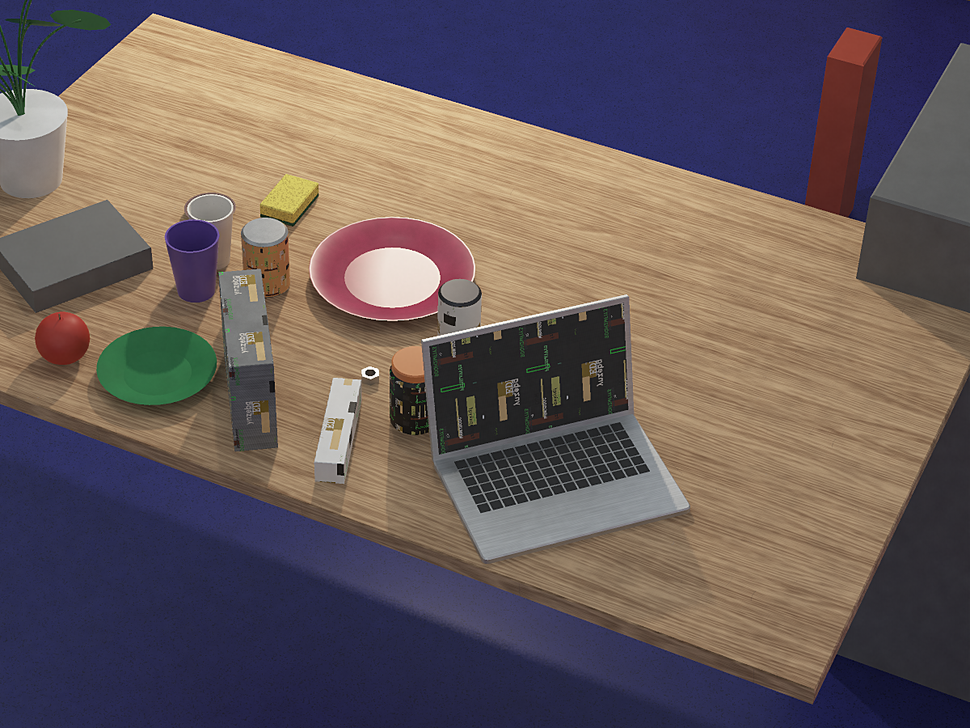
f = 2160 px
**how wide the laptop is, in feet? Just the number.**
1

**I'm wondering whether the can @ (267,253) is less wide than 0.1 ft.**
No.

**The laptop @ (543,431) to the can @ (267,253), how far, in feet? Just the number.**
2

